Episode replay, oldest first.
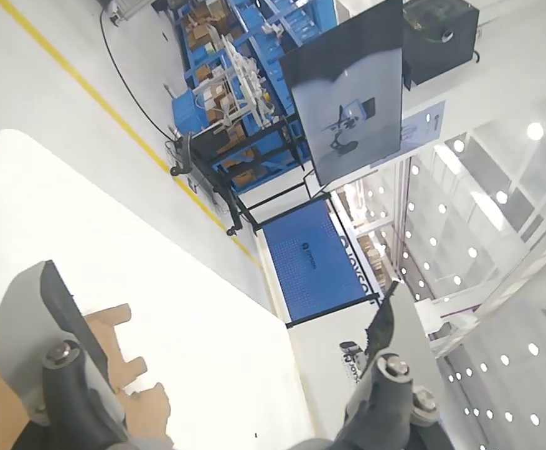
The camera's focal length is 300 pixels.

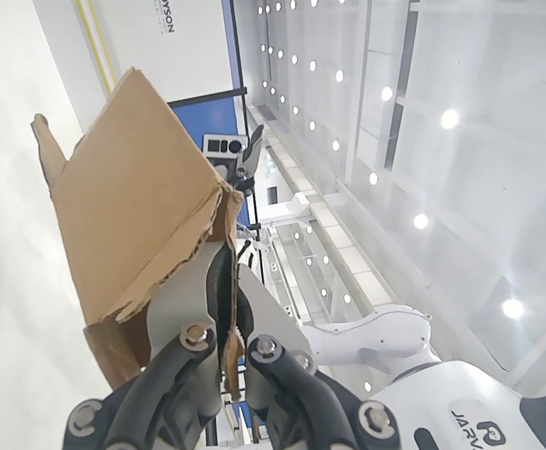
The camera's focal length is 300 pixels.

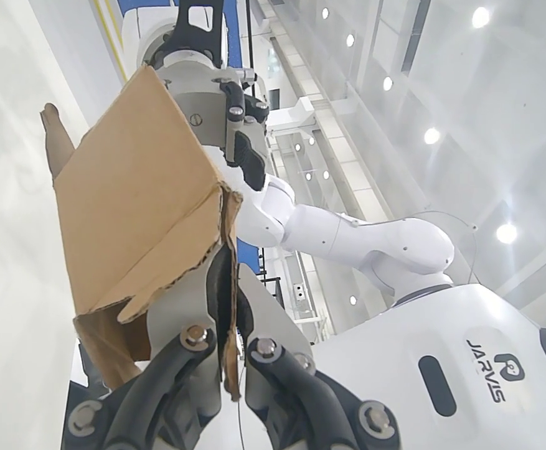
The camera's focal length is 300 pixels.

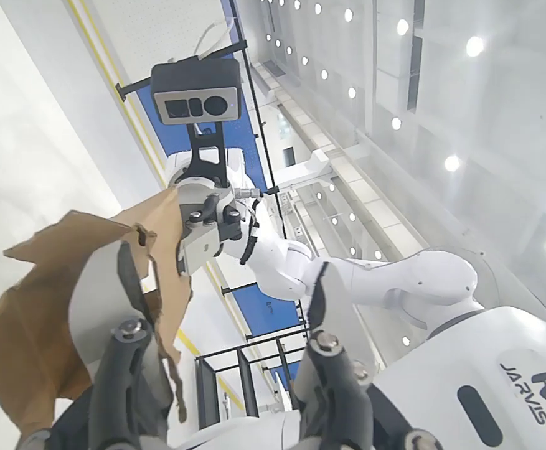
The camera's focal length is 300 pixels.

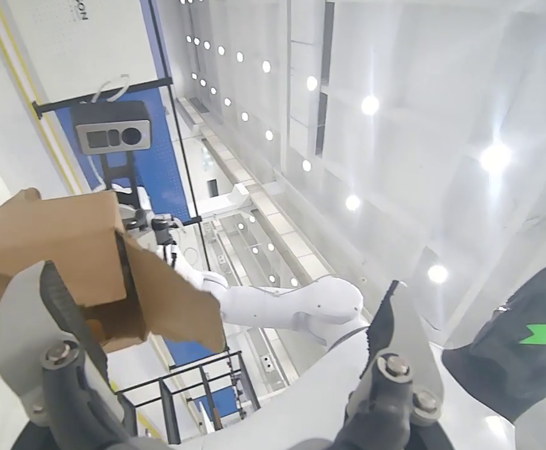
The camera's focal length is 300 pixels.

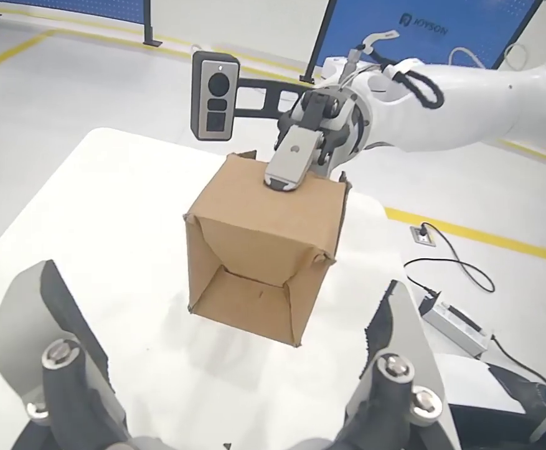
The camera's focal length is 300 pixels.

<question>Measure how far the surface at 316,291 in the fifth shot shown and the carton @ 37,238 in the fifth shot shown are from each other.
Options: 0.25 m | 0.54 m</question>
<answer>0.54 m</answer>
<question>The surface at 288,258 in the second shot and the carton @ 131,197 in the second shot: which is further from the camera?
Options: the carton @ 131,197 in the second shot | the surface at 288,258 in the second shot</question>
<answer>the surface at 288,258 in the second shot</answer>
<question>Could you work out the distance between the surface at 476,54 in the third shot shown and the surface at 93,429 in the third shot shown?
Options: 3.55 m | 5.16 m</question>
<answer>5.16 m</answer>
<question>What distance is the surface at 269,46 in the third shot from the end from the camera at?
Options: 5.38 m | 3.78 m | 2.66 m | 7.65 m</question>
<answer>7.65 m</answer>
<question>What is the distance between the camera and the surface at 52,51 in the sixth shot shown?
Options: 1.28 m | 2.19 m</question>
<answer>2.19 m</answer>
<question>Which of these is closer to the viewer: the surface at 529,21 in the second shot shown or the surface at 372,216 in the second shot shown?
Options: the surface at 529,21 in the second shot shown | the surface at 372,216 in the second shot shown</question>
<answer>the surface at 529,21 in the second shot shown</answer>
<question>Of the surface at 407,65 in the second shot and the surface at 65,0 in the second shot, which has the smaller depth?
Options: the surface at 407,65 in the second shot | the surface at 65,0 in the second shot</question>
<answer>the surface at 65,0 in the second shot</answer>
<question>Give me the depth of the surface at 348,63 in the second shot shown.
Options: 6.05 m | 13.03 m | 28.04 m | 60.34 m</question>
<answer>6.05 m</answer>
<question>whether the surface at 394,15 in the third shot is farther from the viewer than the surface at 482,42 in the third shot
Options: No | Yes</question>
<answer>Yes</answer>
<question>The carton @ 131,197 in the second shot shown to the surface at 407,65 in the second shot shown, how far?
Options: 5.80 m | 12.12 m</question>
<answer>5.80 m</answer>
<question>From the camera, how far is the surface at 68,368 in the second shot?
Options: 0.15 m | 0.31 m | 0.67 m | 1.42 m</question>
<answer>0.31 m</answer>
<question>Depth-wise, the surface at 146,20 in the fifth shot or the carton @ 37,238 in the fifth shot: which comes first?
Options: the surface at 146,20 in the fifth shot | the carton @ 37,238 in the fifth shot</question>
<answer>the carton @ 37,238 in the fifth shot</answer>
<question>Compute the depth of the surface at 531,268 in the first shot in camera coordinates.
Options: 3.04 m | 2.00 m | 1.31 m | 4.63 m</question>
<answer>4.63 m</answer>
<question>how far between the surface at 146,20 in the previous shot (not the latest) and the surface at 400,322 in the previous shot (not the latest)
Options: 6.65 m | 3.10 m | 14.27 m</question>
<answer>3.10 m</answer>
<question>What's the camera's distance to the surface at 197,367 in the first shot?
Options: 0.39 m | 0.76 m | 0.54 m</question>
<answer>0.39 m</answer>
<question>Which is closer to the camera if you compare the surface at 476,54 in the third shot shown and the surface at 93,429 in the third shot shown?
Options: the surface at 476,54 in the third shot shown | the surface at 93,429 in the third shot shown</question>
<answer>the surface at 93,429 in the third shot shown</answer>
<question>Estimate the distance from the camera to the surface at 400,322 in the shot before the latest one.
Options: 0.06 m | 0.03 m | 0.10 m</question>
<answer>0.10 m</answer>
